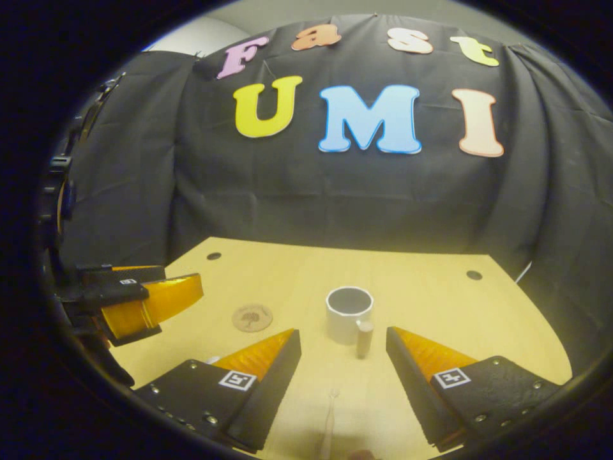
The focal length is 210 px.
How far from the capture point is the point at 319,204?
781mm

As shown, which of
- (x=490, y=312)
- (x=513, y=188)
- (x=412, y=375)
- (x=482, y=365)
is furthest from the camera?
(x=513, y=188)

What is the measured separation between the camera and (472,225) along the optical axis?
1.878 ft

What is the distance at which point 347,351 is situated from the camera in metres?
0.310

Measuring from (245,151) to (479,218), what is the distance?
3.265 feet

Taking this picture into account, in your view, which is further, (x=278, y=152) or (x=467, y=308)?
(x=278, y=152)

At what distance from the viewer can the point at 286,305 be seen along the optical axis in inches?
17.98

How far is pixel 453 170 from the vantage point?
551 mm

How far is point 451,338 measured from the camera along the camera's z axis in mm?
276

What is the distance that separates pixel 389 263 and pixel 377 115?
594 millimetres

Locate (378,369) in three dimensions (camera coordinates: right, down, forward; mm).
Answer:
(107, 269, 256)

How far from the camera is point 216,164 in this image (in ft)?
2.881

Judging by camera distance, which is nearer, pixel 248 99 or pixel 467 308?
pixel 467 308

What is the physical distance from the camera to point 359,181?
0.700 meters

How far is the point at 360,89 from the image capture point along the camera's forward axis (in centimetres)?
58.7

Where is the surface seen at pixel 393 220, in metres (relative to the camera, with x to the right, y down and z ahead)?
(0.309, -0.042, 0.692)

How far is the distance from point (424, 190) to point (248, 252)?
0.680 metres

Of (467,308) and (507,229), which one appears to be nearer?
(467,308)

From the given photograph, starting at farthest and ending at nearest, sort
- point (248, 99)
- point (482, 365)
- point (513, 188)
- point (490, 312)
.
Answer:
point (248, 99)
point (513, 188)
point (490, 312)
point (482, 365)

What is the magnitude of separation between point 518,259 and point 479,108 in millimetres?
727

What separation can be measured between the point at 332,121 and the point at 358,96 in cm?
15.2

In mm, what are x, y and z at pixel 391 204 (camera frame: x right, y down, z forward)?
(299, -107, 678)

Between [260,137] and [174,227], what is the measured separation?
0.745 m
